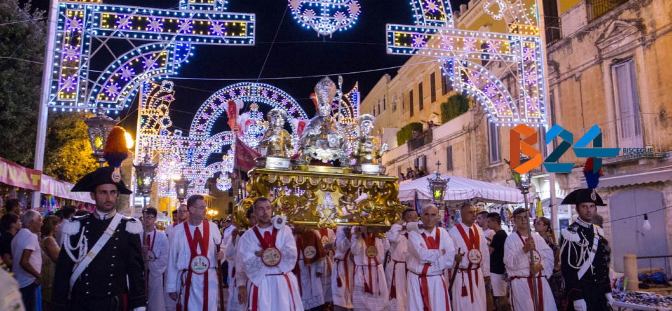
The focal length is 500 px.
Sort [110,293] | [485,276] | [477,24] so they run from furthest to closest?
[477,24], [485,276], [110,293]

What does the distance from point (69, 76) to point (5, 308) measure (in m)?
9.62

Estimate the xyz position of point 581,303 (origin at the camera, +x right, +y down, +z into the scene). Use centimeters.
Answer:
(278, 167, 562)

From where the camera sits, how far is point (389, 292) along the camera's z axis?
9.08 meters

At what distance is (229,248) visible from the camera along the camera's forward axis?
861cm

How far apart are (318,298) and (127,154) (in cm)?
461

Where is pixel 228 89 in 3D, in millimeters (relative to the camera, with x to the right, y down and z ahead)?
(-4215, -2575, 19375)

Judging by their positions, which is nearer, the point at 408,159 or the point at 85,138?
the point at 85,138

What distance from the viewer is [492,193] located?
1320 cm

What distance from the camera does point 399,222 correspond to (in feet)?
28.9

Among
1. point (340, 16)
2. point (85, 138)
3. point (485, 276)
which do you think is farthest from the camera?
point (85, 138)

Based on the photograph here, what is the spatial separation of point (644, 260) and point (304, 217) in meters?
11.3

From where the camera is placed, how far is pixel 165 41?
10578 millimetres

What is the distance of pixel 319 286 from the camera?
9.16 m

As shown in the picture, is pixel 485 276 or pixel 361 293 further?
pixel 361 293

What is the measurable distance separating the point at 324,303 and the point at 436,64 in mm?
22106

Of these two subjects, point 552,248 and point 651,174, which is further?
point 651,174

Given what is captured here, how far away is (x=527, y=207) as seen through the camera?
259 inches

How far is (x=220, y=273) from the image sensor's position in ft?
26.2

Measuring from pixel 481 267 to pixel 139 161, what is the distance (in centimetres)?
1324

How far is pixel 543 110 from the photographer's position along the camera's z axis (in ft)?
39.4

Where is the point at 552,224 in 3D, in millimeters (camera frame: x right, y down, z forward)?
(4757, 1523, 10883)

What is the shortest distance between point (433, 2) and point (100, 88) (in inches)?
301
